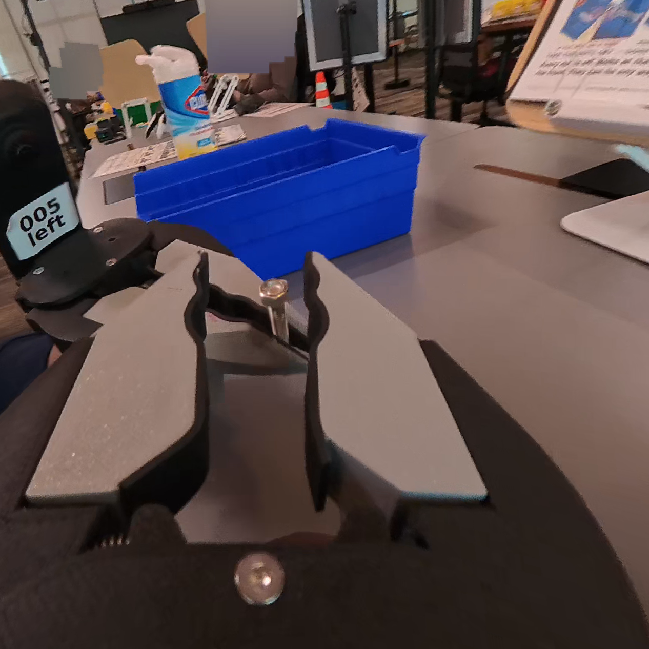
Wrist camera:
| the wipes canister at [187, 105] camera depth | 70 cm |
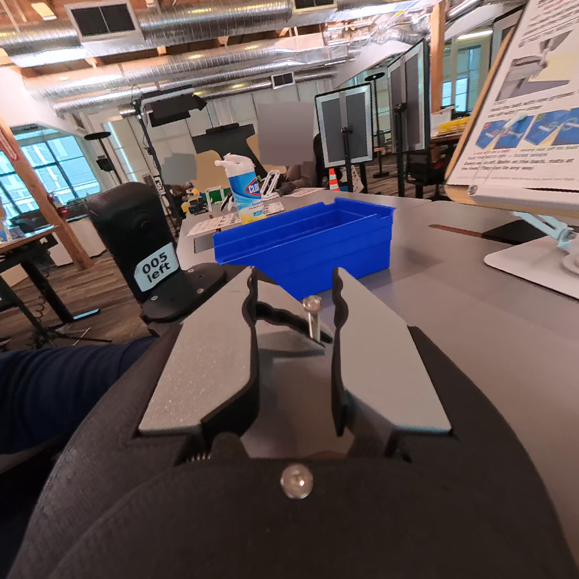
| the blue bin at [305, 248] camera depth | 40 cm |
